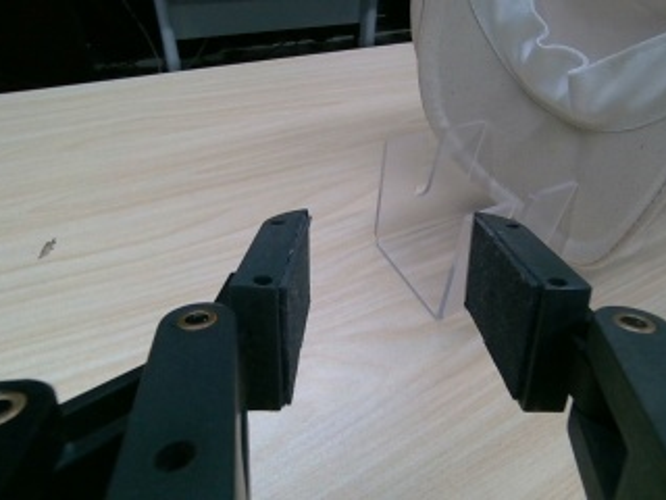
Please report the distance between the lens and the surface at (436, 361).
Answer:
Roughly 21 centimetres.
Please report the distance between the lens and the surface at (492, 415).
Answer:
Roughly 19 centimetres.
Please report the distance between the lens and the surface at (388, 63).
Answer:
Roughly 48 centimetres.
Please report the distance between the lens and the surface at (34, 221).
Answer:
Roughly 28 centimetres.
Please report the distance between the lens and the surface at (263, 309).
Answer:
Roughly 8 centimetres.
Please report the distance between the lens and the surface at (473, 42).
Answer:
Roughly 23 centimetres.
